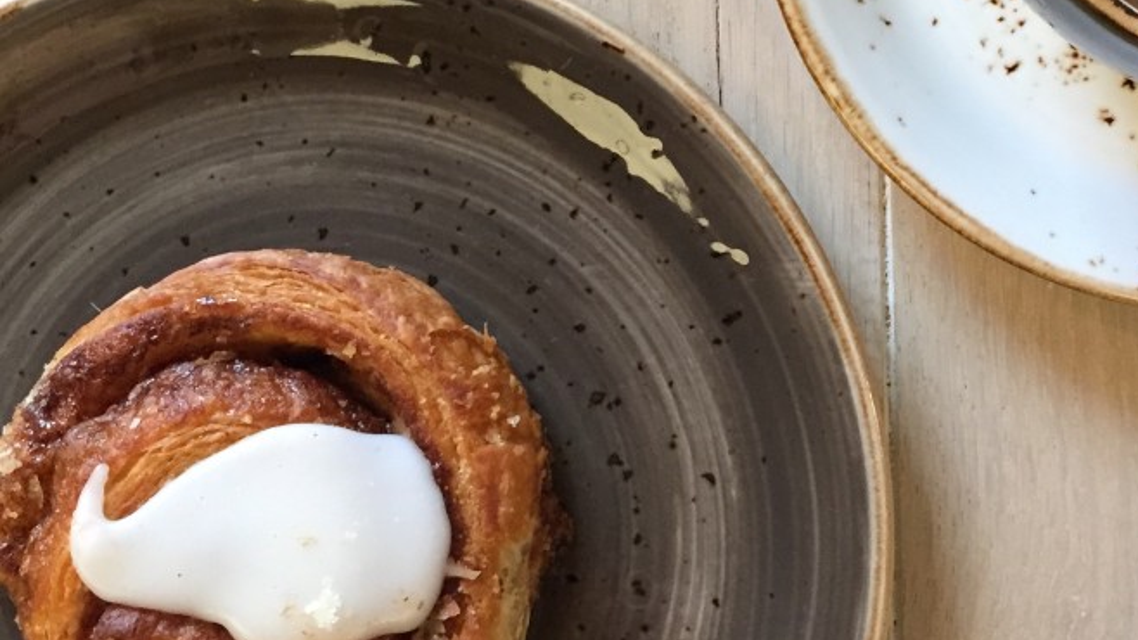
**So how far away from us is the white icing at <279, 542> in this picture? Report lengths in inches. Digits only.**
15.4

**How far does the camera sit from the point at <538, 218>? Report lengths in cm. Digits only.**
42.0

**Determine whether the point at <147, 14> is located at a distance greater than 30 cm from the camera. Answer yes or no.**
yes

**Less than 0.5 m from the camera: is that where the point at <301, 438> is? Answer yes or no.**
yes

